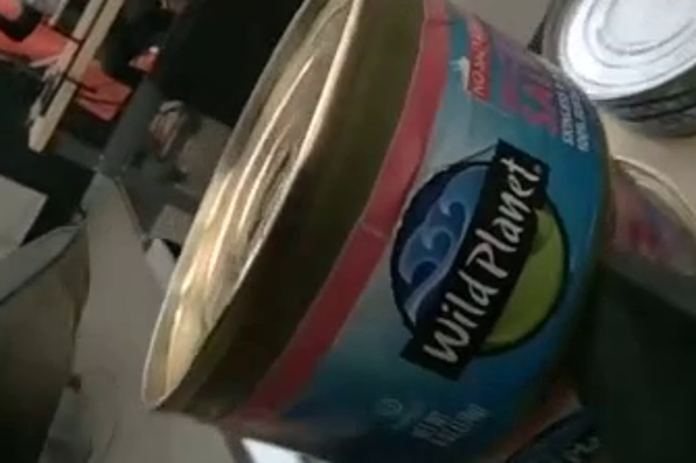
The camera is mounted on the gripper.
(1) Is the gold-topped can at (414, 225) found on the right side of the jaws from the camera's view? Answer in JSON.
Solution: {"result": true}
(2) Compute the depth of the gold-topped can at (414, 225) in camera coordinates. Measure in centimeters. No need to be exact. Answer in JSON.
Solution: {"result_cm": 9}
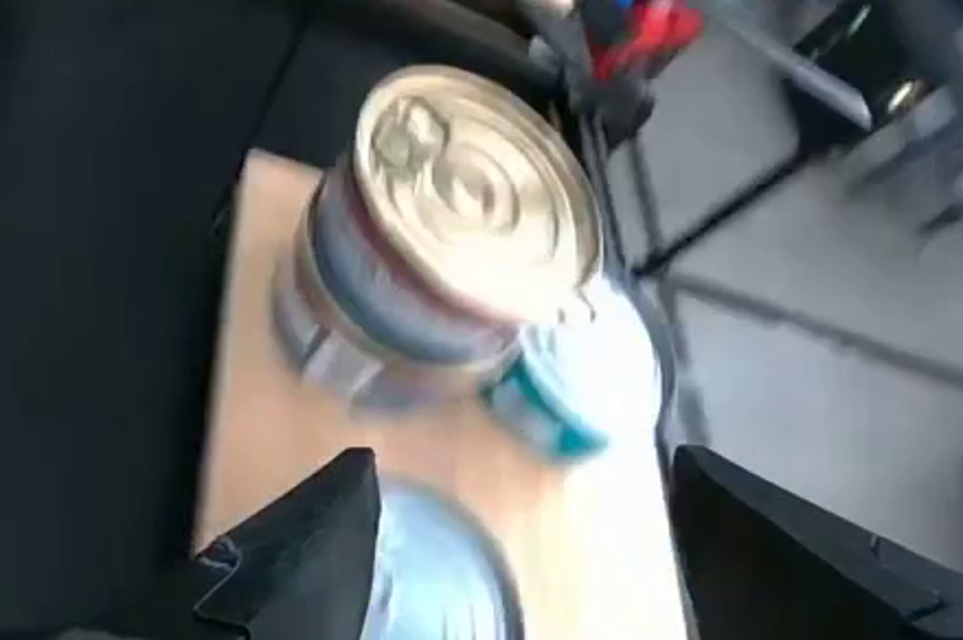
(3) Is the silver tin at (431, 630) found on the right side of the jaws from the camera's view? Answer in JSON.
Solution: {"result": false}
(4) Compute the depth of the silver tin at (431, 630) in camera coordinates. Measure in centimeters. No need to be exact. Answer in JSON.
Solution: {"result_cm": 20}
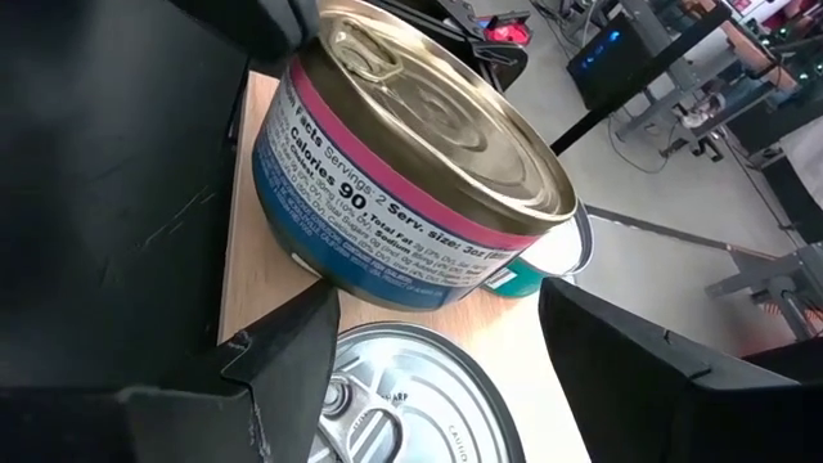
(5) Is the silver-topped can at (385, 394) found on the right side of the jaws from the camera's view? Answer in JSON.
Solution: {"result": false}
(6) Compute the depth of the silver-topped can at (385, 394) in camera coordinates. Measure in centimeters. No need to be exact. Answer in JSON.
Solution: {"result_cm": 12}
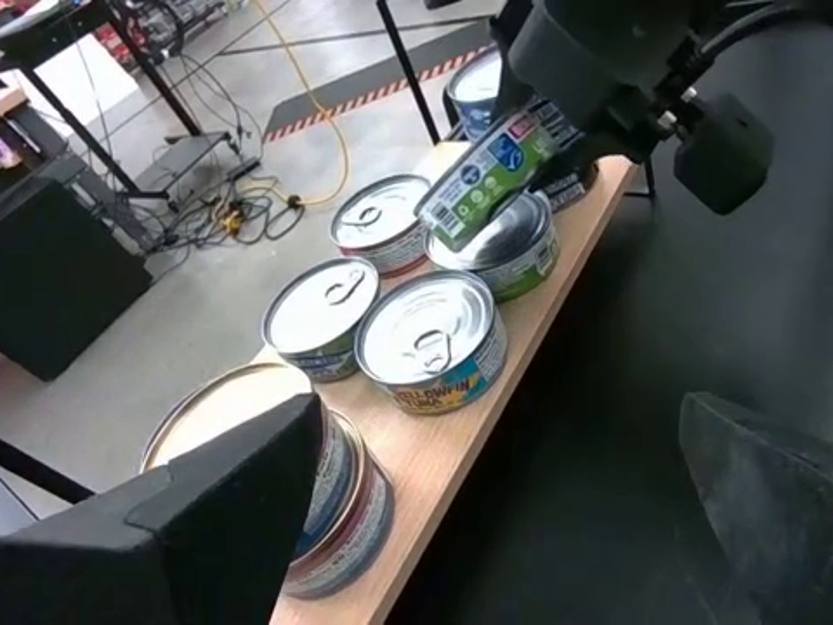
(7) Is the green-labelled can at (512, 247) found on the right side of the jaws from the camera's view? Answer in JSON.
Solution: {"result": true}
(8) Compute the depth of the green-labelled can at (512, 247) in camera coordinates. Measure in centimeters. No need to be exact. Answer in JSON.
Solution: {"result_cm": 34}
